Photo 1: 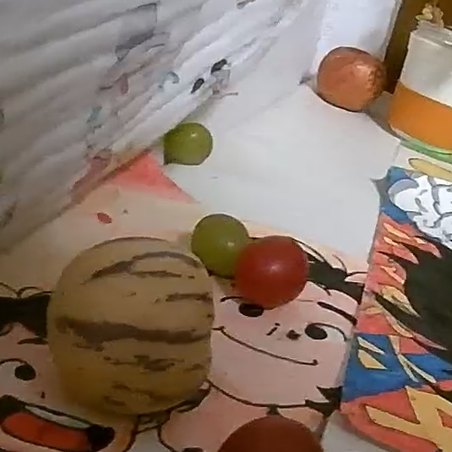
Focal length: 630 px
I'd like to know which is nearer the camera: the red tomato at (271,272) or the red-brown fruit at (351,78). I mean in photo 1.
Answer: the red tomato
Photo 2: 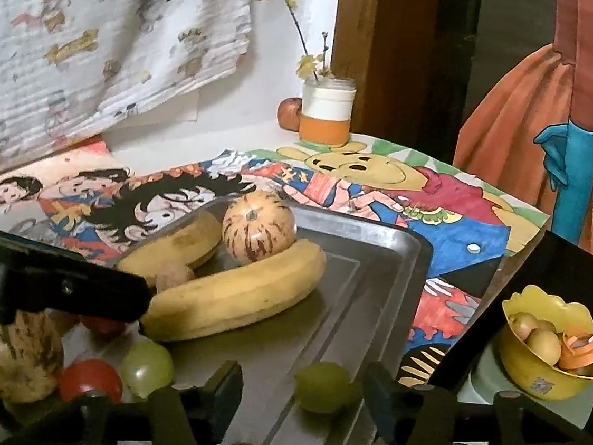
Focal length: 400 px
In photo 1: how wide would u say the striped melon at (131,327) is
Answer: 4.6 cm
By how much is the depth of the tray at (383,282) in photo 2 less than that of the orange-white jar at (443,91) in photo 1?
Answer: 21.9 cm
